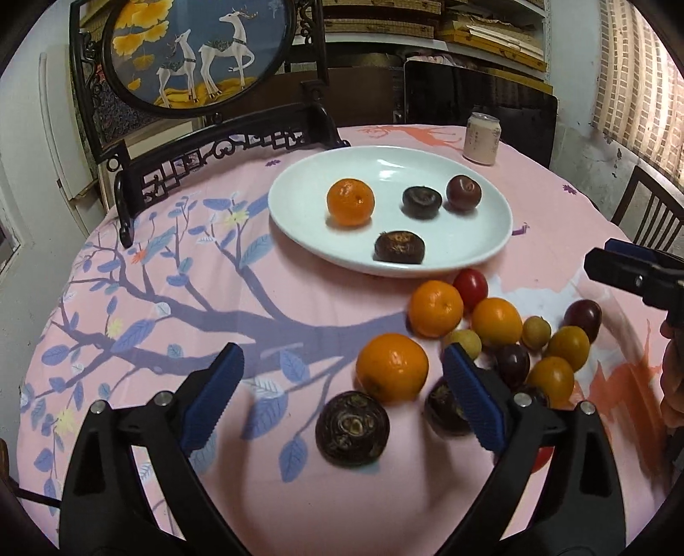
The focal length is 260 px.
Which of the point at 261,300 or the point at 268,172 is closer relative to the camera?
the point at 261,300

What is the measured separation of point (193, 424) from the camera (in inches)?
2.42

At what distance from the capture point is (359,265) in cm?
17.6

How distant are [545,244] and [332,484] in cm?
30.8

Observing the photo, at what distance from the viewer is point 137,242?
27.2cm

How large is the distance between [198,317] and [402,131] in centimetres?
54.6

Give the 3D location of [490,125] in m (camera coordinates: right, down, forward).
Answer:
(0.254, -0.250, 0.347)

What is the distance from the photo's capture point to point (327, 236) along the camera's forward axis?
0.24 metres

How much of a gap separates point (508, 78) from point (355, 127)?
1.07 metres

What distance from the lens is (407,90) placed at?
0.88m

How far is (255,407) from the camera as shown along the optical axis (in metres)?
0.14

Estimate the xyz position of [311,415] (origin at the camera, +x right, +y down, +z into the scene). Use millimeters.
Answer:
(-18, 83, 136)

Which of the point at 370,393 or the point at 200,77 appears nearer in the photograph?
the point at 370,393

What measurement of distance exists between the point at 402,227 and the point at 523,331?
14.8 cm

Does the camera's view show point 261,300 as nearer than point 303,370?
No

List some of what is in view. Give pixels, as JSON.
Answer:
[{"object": "plate", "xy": [492, 240]}]

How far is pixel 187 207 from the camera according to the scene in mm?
309

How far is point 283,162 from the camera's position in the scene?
1.319 feet
